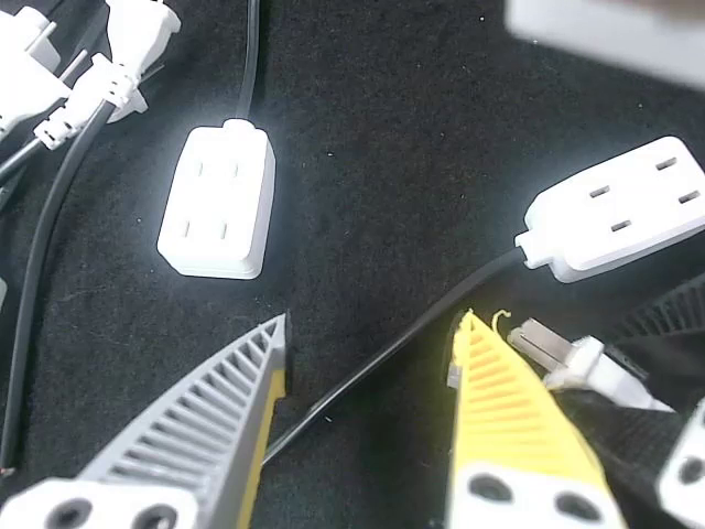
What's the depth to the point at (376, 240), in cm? Roughly 17.0 centimetres.
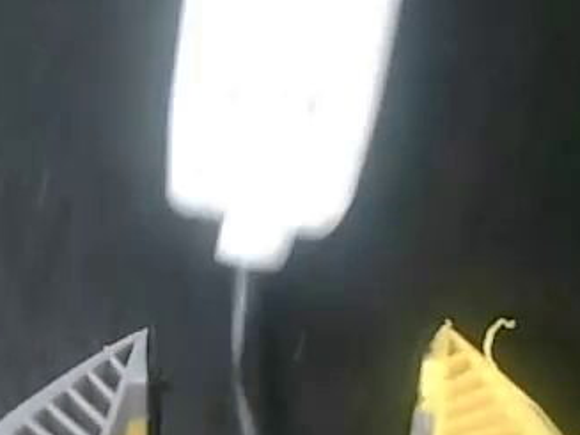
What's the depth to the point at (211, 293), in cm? Roughly 14.3 centimetres.
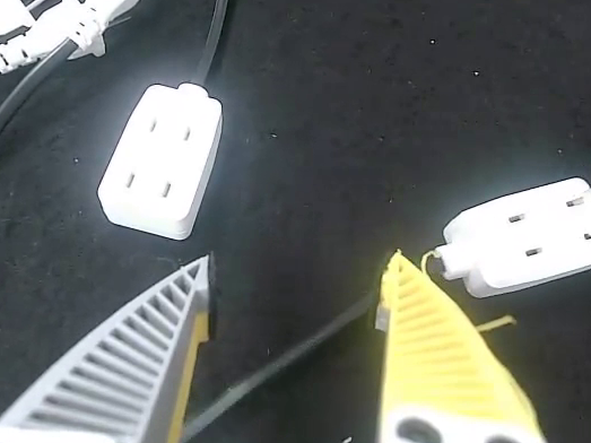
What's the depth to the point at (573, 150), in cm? Roughly 21.0 centimetres.
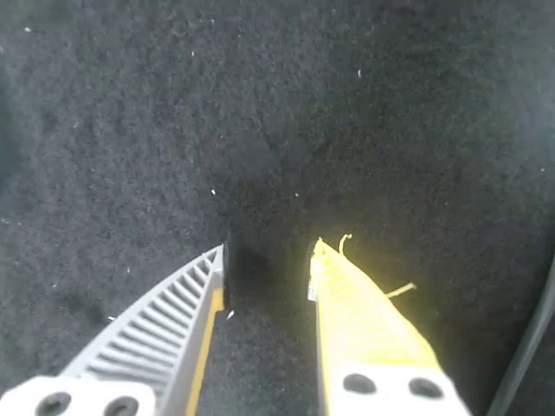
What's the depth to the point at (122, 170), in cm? Roughly 12.5 centimetres.
